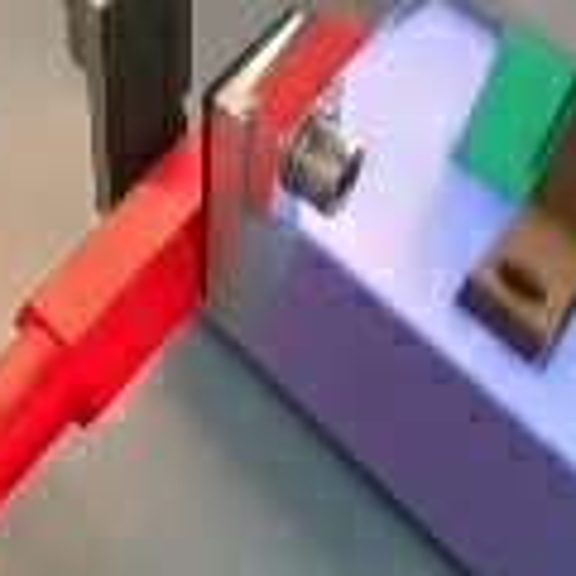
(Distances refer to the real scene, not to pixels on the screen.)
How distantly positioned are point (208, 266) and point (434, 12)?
337 millimetres

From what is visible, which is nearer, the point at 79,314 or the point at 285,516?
the point at 79,314

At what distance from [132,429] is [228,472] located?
0.117ft

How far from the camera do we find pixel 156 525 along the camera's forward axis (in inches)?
9.32

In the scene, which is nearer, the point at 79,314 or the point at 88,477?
the point at 79,314

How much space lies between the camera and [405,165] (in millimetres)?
324

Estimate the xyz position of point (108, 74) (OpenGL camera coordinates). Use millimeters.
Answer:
(-34, 30, -140)

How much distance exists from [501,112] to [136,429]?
17.7 cm

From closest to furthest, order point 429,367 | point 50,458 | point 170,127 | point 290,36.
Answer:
point 290,36 < point 170,127 < point 50,458 < point 429,367

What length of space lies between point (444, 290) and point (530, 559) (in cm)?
7.3

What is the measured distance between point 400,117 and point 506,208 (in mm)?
55

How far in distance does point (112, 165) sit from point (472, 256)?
0.180 meters

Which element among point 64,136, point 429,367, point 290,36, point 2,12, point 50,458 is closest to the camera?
point 290,36

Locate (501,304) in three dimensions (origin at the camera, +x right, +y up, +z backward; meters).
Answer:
(0.069, -0.005, -0.266)

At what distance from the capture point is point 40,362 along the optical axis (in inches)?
5.09

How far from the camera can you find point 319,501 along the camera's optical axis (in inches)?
10.64

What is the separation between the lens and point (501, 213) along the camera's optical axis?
0.327 metres

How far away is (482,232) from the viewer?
31.2 cm

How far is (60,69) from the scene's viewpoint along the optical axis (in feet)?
1.267

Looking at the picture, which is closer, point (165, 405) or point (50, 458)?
point (50, 458)

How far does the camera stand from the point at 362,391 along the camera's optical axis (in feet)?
0.899

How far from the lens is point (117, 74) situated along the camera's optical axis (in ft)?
0.466

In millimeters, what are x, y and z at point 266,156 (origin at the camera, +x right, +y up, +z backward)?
(-4, 16, -127)
